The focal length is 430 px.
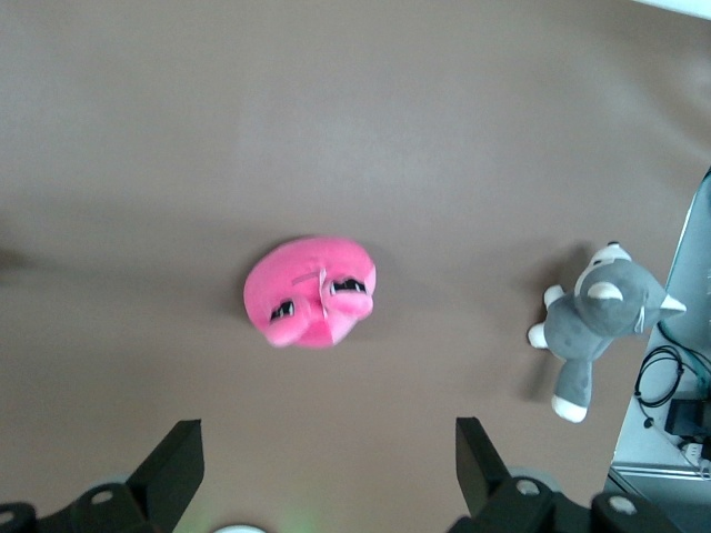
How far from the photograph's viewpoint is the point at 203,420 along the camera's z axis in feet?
2.276

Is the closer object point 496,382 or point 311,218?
point 311,218

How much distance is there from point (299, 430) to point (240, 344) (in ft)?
0.587

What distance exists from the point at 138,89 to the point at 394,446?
68.6 cm

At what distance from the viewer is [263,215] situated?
25.26 inches

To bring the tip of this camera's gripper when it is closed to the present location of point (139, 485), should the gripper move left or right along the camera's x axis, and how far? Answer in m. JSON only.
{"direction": "left", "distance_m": 0.047}

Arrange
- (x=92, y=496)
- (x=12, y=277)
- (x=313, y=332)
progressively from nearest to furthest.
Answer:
(x=92, y=496) < (x=313, y=332) < (x=12, y=277)

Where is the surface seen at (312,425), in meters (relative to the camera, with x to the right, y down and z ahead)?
(-0.076, 0.264, 0.718)

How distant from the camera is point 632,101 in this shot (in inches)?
26.52

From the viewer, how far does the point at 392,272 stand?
68.2 centimetres

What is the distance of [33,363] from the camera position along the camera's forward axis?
0.643 m

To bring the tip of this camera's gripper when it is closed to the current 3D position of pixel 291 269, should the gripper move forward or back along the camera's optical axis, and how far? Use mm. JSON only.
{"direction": "forward", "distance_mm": 383}

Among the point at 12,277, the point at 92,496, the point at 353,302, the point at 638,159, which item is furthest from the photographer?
the point at 638,159

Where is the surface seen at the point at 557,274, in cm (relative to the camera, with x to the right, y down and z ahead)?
(33.3, 1.1, 71.6)

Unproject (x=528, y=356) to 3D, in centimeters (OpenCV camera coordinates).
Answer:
(29.4, 15.4, 74.1)

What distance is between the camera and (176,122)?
602mm

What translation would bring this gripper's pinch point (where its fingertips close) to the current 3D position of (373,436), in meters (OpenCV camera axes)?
(0.038, 0.230, 0.573)

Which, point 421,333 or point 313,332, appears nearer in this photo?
point 313,332

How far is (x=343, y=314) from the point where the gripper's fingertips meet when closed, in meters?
0.343

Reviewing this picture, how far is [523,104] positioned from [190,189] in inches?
20.32

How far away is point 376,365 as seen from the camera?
0.710 m

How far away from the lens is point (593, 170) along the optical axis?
2.257 ft

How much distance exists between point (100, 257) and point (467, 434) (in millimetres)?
641

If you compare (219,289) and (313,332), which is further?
(219,289)

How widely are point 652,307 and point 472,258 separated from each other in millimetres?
254

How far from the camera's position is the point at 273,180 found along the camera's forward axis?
0.633 meters

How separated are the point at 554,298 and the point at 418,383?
0.868 ft
